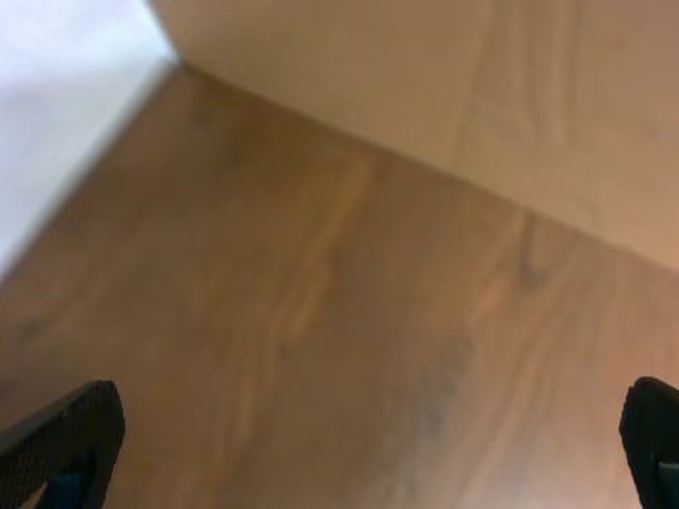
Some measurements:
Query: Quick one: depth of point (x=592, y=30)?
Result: 308 millimetres
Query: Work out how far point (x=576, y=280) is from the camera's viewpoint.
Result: 514 millimetres
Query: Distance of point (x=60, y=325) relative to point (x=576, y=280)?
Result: 592 millimetres
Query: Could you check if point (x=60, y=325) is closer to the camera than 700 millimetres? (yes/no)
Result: yes
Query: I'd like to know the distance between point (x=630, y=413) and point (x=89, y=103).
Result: 639 millimetres
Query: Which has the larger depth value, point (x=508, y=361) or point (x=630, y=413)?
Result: point (x=508, y=361)
